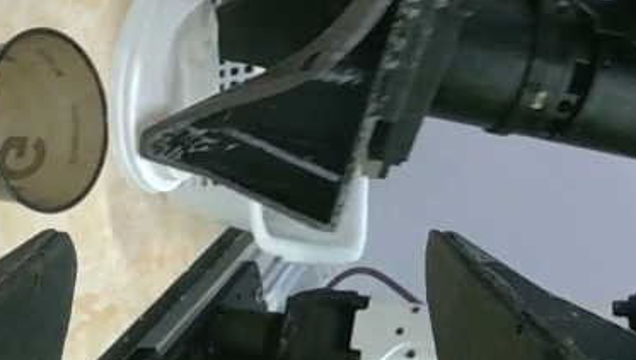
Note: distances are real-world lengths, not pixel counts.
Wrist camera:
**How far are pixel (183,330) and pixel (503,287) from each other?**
~21.1 inches

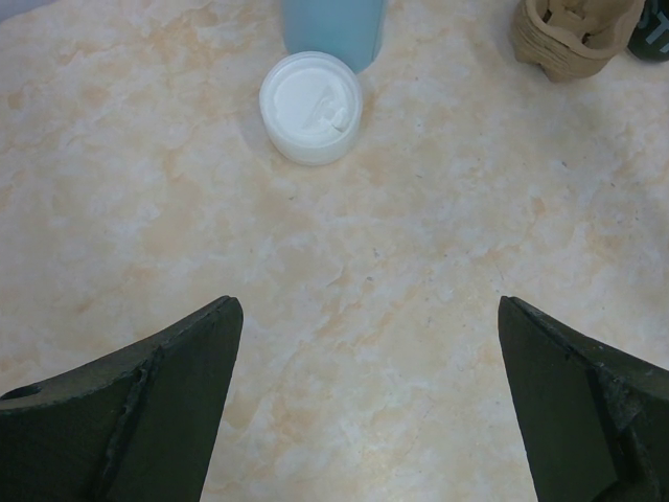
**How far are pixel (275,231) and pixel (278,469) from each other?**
~8.4 inches

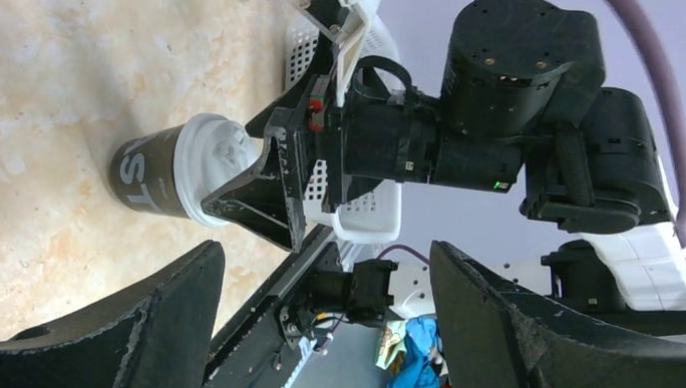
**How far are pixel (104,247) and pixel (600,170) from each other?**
~14.4 inches

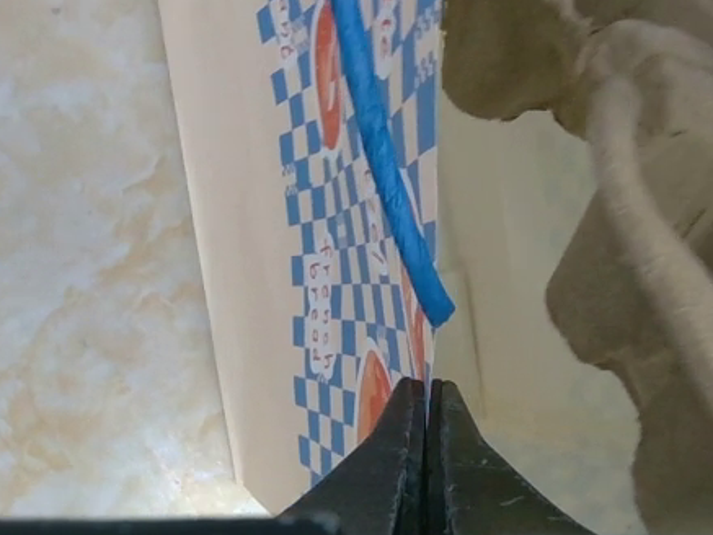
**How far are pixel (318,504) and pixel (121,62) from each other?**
~13.5 inches

